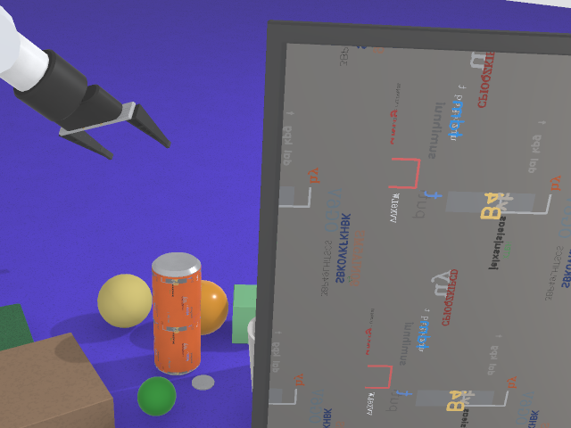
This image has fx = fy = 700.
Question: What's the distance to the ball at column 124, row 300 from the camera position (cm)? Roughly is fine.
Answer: 84

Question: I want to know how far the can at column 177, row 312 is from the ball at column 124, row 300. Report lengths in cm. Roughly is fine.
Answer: 11

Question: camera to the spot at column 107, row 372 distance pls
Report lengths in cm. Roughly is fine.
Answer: 79

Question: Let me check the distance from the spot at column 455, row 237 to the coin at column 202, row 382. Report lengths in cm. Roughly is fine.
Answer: 49

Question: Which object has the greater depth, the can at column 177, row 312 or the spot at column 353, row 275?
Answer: can at column 177, row 312

